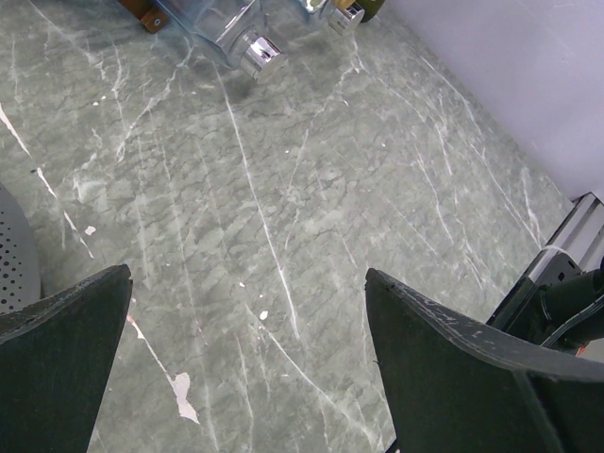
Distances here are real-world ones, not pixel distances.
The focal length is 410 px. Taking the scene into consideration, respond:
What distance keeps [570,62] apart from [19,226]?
0.695 meters

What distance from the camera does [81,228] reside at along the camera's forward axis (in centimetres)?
27.8

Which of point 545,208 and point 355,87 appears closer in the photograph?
point 355,87

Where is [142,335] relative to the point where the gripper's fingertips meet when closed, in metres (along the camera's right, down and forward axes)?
(-0.086, 0.055, 0.116)

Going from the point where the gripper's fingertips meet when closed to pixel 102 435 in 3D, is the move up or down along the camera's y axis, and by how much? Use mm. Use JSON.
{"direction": "down", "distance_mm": 105}

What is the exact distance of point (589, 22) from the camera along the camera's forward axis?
0.573 m

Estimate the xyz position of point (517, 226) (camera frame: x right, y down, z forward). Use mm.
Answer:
(265, 1, 528)

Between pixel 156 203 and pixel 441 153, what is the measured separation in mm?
368

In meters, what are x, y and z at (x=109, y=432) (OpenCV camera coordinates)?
(-0.114, 0.122, 0.229)

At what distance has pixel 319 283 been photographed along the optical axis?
350mm

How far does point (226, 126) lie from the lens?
387mm

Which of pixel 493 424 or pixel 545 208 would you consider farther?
pixel 545 208

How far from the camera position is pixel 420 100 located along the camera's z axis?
0.572m

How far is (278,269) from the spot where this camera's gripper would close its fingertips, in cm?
19.1

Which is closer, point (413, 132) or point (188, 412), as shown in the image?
point (188, 412)

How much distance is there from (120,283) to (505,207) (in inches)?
20.24

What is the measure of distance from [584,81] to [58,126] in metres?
0.664

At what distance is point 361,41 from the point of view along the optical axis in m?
0.580

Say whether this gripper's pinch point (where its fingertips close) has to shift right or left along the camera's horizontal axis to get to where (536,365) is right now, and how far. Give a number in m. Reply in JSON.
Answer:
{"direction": "right", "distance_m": 0.057}

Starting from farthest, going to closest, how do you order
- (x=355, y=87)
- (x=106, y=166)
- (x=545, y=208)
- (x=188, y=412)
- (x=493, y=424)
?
(x=545, y=208)
(x=355, y=87)
(x=106, y=166)
(x=188, y=412)
(x=493, y=424)

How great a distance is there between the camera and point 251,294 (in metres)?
0.315

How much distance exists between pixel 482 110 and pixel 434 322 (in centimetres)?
62.3

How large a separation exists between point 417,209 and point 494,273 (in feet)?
0.361

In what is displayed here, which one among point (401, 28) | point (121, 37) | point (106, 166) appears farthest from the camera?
point (401, 28)

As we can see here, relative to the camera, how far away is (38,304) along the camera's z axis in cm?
9.7

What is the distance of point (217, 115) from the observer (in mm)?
389

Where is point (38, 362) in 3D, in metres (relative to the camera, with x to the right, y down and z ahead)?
(-0.058, 0.030, 0.084)
